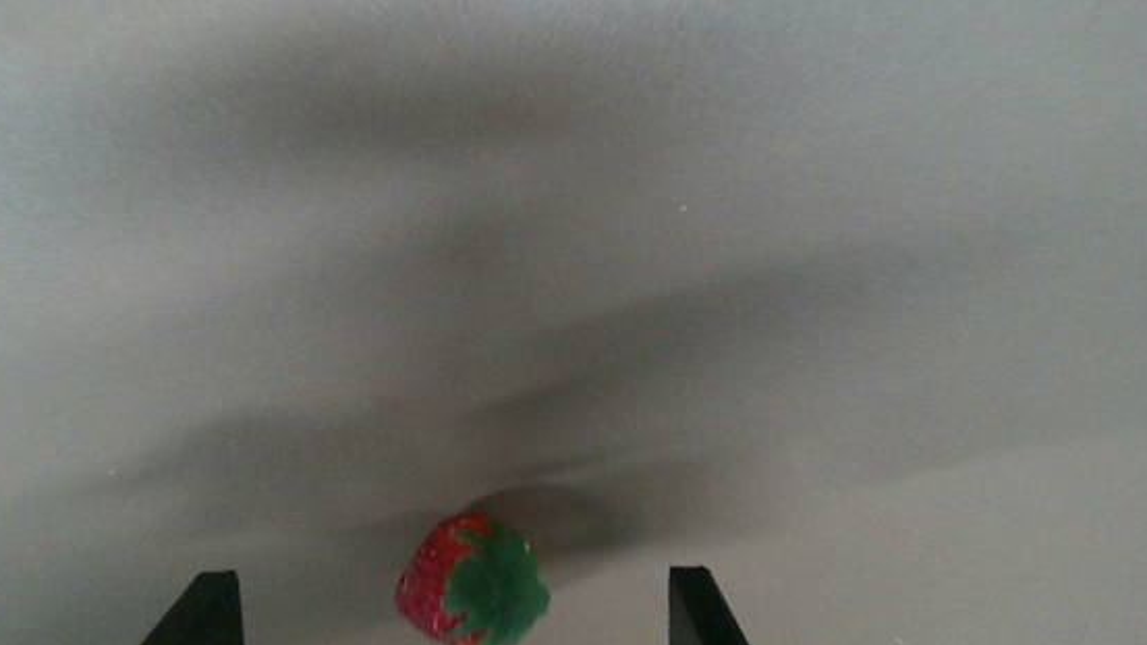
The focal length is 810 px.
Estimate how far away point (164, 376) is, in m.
0.193
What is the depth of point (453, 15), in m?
0.163
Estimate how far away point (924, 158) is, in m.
0.170
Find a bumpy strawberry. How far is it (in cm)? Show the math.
Position in the image: (473, 592)
Opposite edges: (420, 551), (534, 622)
Span in the image = √((534 - 420)² + (622 - 551)²) = 134 px
Real span ≈ 3.2 cm
Distance from the camera = focal length × real span / span in the image = 810 × 3.2 / 134 = 19.3 cm
